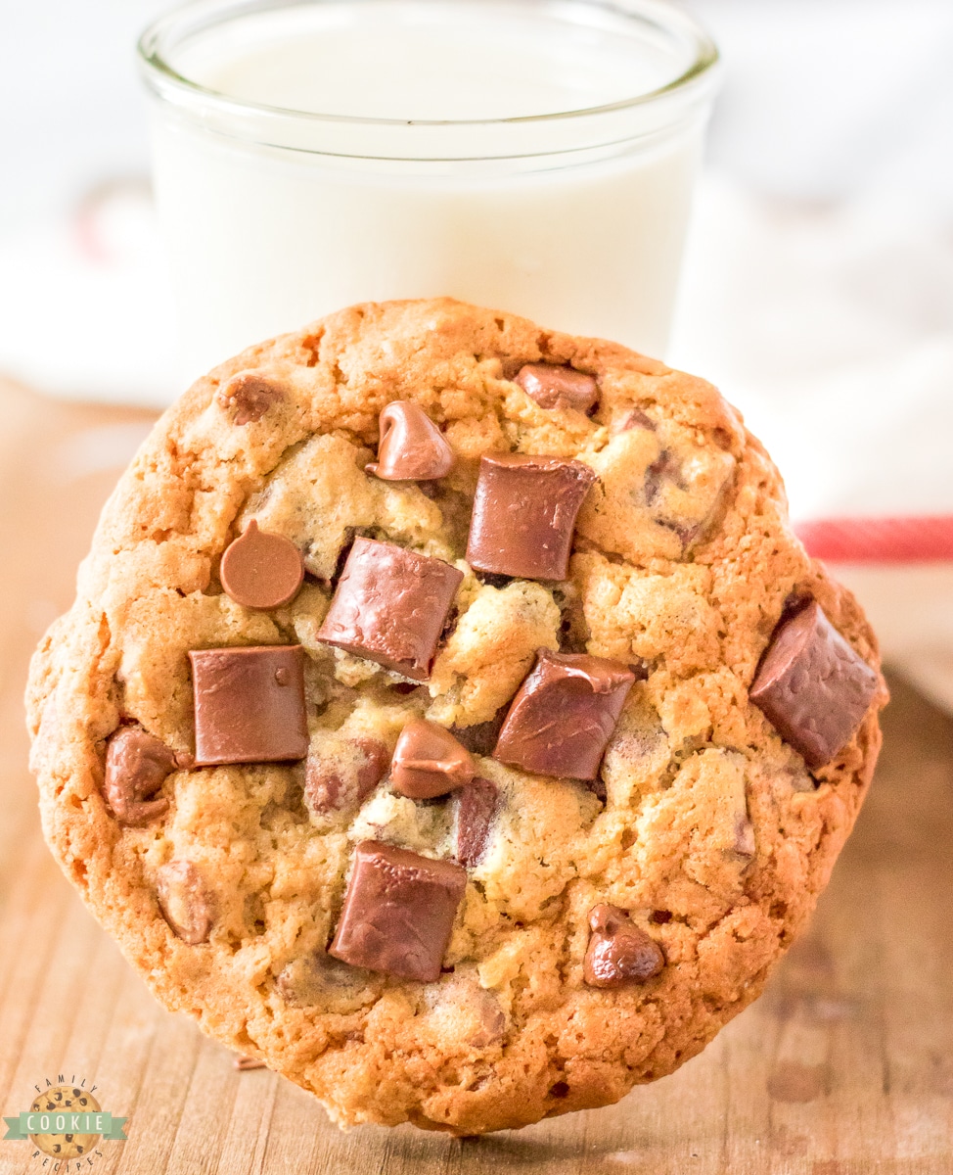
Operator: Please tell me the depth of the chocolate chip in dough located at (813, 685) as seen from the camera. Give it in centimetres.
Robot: 22.9 centimetres
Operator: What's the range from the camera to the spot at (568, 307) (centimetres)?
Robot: 26.1 centimetres
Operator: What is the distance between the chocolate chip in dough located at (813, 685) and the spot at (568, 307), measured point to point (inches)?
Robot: 2.5 inches
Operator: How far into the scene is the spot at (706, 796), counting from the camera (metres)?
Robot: 0.225 metres
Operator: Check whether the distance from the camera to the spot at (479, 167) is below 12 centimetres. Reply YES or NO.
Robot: NO
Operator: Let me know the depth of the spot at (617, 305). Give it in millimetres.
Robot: 266 millimetres
